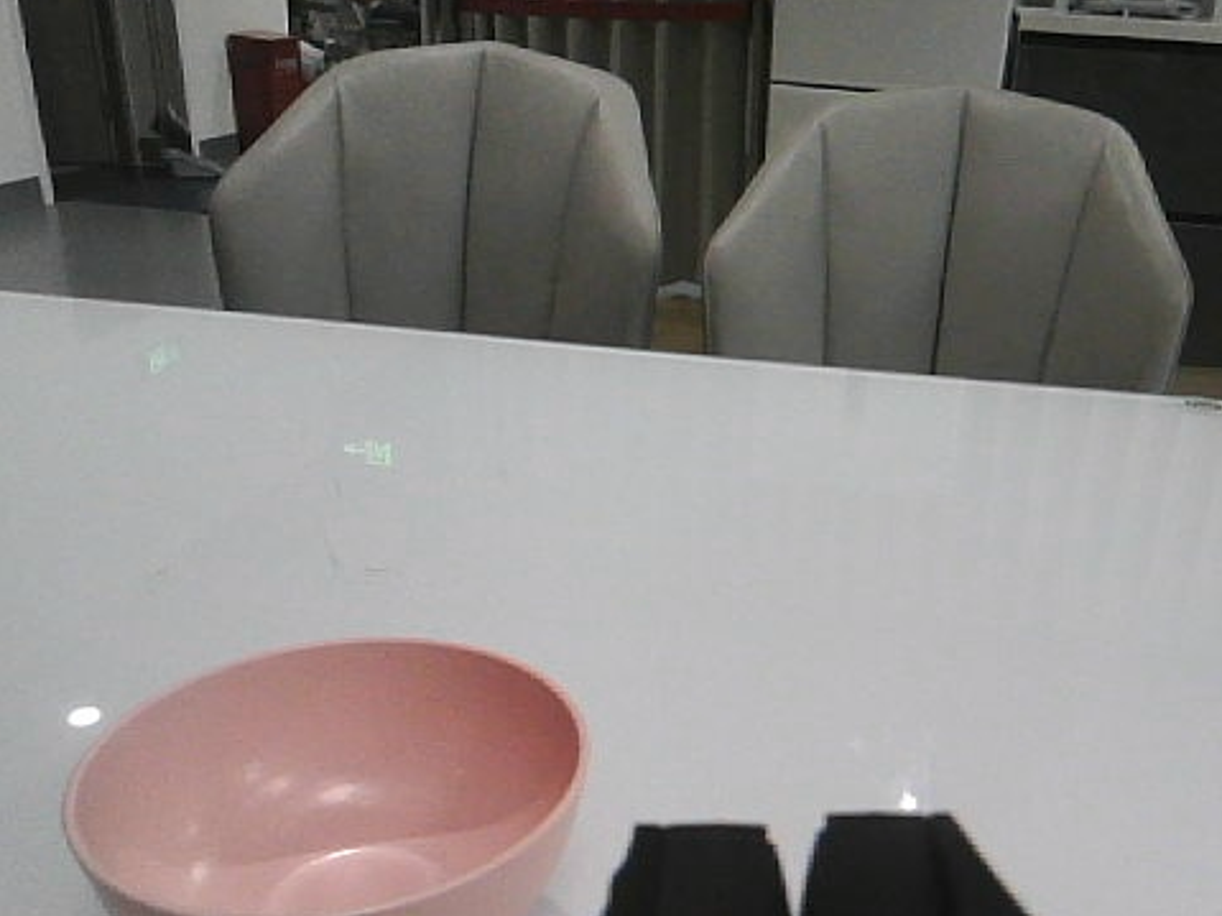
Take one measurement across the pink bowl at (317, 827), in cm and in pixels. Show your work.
True size ≈ 13.9 cm
Edges: (102, 900), (581, 740)
Apparent size = √((581 - 102)² + (900 - 740)²) = 505 px
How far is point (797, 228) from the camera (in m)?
1.314
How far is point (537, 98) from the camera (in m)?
1.403
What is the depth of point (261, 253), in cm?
136.5
